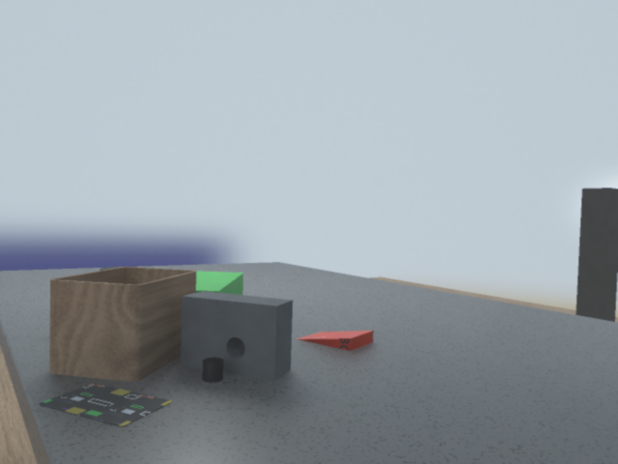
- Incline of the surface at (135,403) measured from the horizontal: 0 deg
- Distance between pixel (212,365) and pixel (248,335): 4.2 centimeters
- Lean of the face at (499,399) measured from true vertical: 90 deg
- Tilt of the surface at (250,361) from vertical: 0 deg
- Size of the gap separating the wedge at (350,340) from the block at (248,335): 9.9 centimeters
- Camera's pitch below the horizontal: 2 deg
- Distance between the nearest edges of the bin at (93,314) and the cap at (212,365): 5.1 centimeters
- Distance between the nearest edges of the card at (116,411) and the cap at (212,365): 5.1 centimeters
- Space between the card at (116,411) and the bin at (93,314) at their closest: 1.4 centimeters
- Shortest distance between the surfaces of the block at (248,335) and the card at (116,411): 7.9 centimeters
